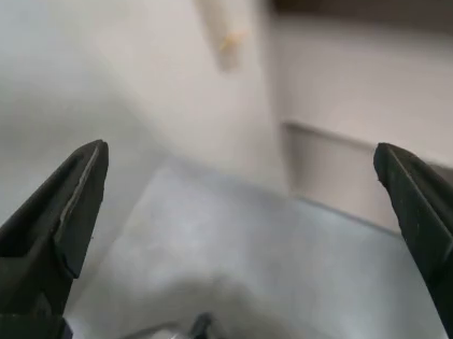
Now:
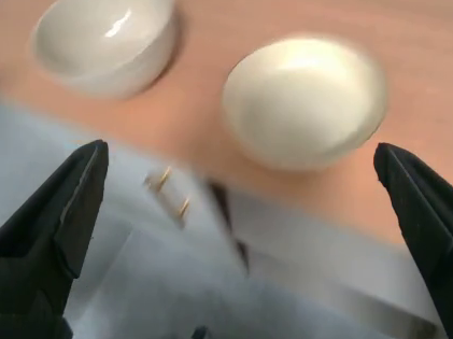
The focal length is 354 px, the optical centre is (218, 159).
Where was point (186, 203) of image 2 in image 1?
[235, 29]
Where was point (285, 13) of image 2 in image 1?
out of view
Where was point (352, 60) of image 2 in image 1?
out of view
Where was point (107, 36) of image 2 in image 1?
out of view
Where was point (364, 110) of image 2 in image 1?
out of view
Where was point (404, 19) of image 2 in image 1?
out of view
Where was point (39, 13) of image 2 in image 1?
out of view
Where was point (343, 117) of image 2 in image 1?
out of view
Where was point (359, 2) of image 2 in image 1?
out of view
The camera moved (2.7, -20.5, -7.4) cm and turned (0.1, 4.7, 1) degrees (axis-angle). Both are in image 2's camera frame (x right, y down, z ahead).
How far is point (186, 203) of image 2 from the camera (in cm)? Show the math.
Same point in image 1: (235, 29)
Lens distortion: small
Without the rotation = (235, 29) rotated by (-0.1, -4.7, -1) degrees = (204, 30)
Parallax in y = 30 - 203 = -173 px
Pixels from centre = 30 - 159 = -129 px
Depth = (focal length × move down - pixels from centre × move ahead) / parallax = (354 × (-20.5) - (-129) × (-7.4)) / (-173) = (-7257 - 954.6) / (-173) = -8211.6 / (-173) = 47.5 cm
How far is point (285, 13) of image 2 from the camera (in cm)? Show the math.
Same point in image 1: out of view, so can't triangulate
Depth ≈ 39.7 cm
